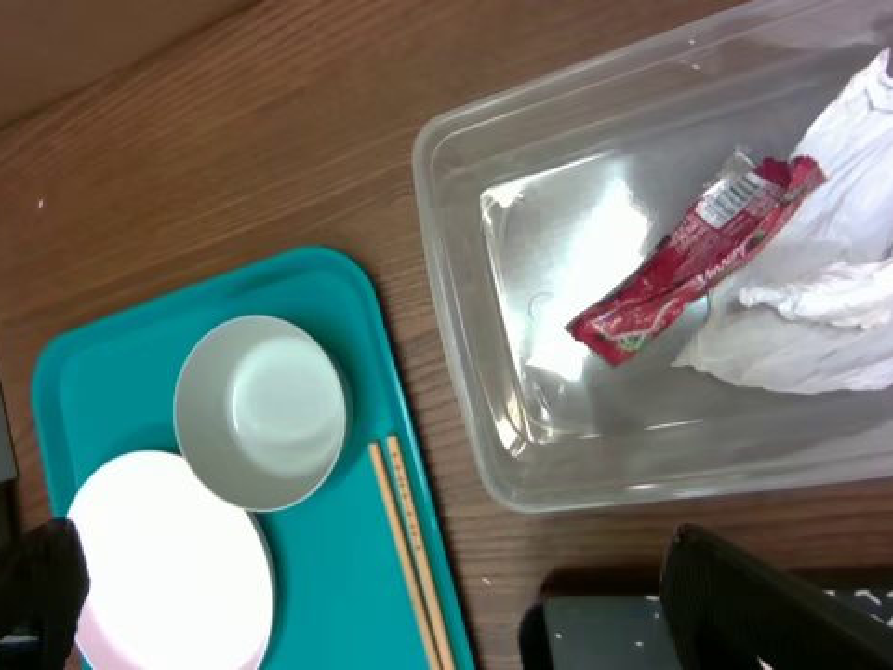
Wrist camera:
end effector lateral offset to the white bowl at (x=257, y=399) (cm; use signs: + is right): -8.0
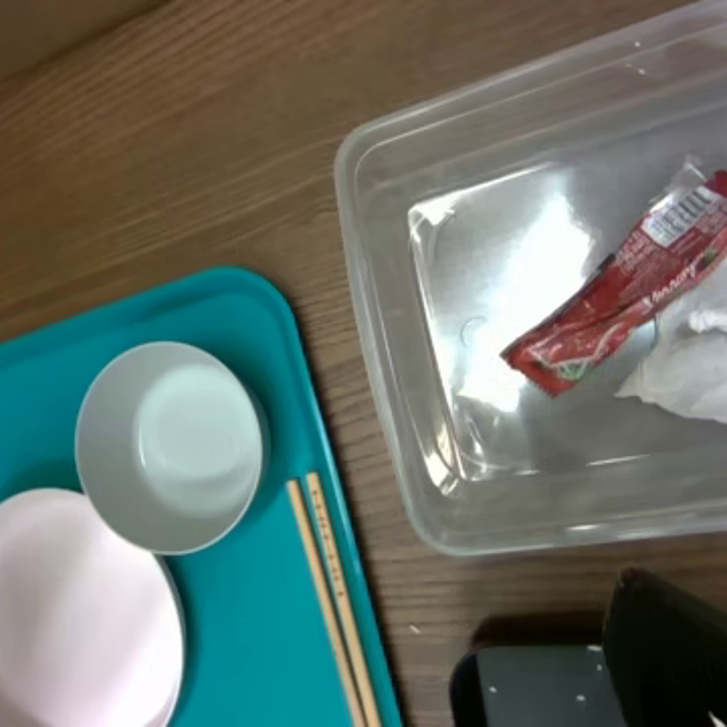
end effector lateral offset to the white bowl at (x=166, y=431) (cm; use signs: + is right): -8.0
